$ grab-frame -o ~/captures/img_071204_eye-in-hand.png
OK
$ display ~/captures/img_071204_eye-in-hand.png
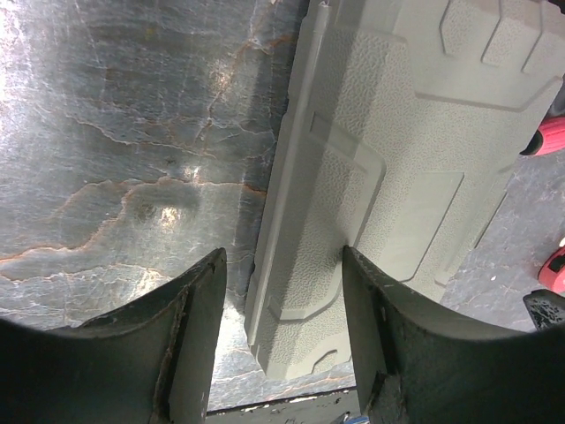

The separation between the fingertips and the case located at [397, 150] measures 6.4 cm.
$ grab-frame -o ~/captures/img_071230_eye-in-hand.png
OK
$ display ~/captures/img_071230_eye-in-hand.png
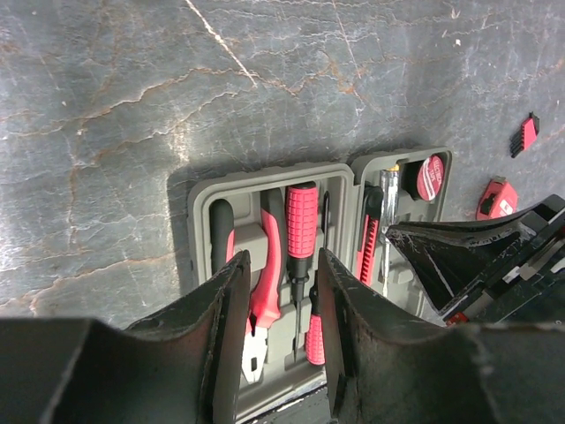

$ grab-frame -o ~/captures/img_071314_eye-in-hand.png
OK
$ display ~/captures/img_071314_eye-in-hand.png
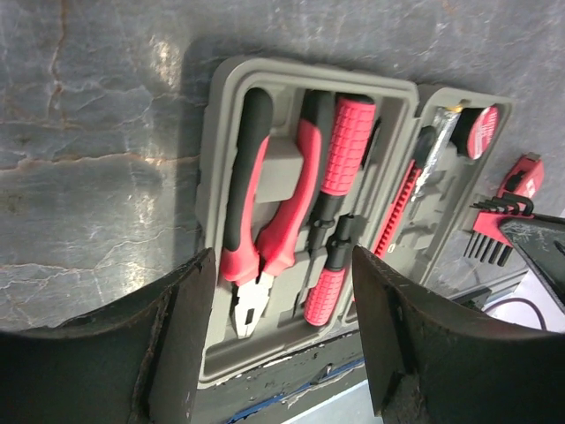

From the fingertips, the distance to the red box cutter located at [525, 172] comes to 37.0 cm.
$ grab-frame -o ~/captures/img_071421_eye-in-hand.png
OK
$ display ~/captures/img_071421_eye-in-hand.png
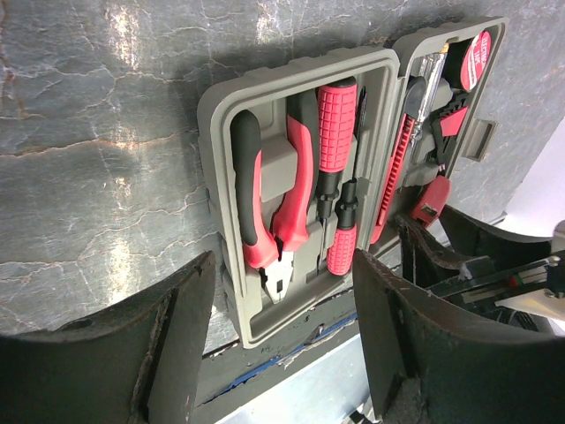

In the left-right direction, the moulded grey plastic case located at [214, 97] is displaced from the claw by 2.7 cm to the left.
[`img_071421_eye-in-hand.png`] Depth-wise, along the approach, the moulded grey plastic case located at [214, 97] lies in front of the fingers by 4.1 cm.
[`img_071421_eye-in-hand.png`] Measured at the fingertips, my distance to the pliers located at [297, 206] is 6.1 cm.
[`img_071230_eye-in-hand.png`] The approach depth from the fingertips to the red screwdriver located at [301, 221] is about 6.8 cm.
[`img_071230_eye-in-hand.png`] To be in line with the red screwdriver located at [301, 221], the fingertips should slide 1.2 cm to the right.
